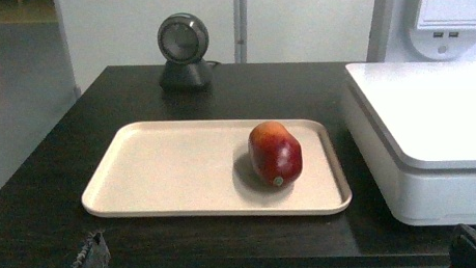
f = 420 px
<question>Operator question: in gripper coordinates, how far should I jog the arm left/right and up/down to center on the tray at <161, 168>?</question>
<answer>Left by 0.107 metres / down by 0.213 metres.</answer>
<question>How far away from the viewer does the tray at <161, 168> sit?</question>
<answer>0.532 metres.</answer>
